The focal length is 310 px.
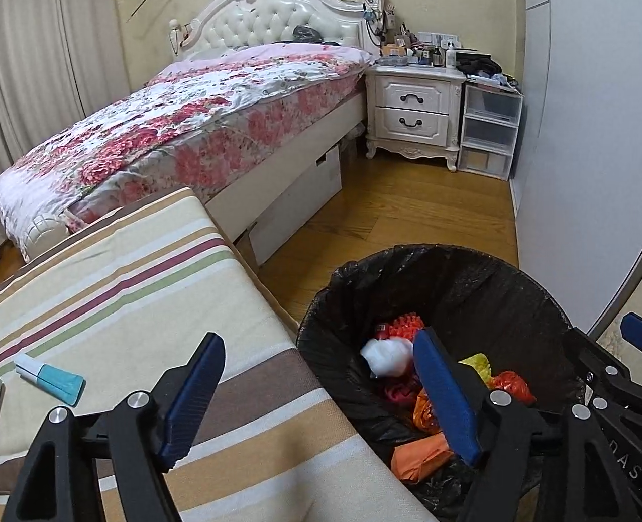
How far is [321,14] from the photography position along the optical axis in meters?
1.55

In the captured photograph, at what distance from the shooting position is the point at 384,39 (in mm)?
1531

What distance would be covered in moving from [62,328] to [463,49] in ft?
6.70

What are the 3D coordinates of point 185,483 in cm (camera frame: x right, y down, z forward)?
(-6.7, 11.2, 11.3)

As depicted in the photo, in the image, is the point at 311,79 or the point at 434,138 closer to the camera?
the point at 311,79

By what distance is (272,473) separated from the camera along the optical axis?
11.9 centimetres

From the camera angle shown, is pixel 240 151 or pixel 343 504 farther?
pixel 240 151

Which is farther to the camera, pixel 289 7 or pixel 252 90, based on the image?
pixel 289 7

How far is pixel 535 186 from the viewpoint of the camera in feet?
3.10

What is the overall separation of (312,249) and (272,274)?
19.1 centimetres

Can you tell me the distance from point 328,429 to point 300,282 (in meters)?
0.97

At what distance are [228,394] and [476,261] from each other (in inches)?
11.31

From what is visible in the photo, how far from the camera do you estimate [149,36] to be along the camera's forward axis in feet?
6.90

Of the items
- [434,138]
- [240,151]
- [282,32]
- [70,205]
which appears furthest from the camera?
[282,32]

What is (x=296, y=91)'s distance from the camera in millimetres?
961

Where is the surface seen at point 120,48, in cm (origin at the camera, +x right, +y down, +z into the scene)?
(-196.9, -208.3, 200.2)

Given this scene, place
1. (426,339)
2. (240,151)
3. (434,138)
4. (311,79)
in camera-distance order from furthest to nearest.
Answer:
1. (434,138)
2. (311,79)
3. (240,151)
4. (426,339)

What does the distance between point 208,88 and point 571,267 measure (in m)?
1.22

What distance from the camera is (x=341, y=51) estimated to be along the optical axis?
1290 millimetres

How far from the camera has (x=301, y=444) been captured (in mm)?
129

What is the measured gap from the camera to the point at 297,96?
0.97m

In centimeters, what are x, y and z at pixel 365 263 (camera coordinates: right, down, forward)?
(4.7, 0.2, 32.0)

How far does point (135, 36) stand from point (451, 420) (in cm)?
362.2
